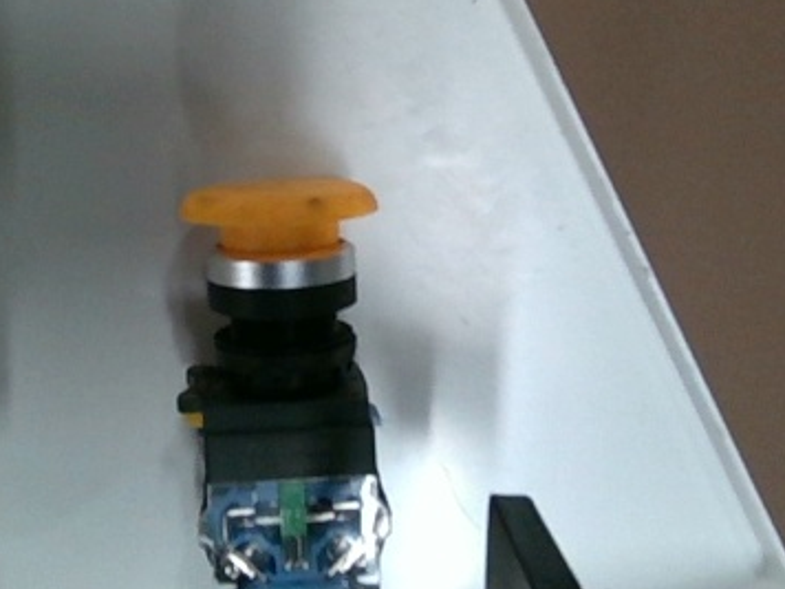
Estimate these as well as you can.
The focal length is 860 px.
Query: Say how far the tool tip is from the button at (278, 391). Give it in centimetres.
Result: 2.5 centimetres, roughly.
